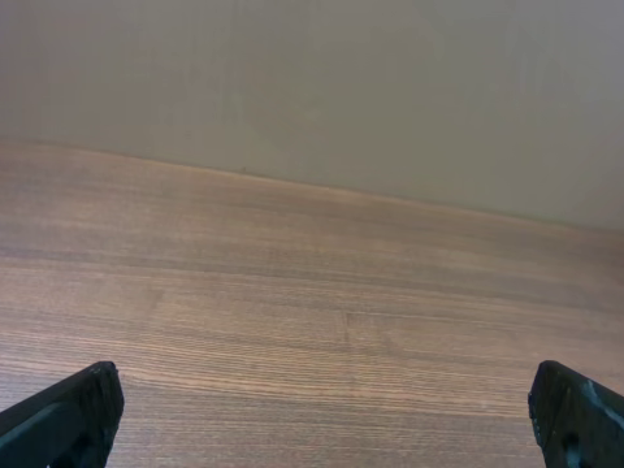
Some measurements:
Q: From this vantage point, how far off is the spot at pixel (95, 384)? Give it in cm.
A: around 8.6 cm
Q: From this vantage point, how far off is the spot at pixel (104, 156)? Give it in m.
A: around 0.580 m
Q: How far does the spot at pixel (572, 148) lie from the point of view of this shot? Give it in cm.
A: around 61.2 cm
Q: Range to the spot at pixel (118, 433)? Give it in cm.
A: around 25.5 cm
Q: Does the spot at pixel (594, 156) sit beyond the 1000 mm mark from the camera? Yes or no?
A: no
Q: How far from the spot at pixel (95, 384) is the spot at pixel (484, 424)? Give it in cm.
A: around 29.9 cm
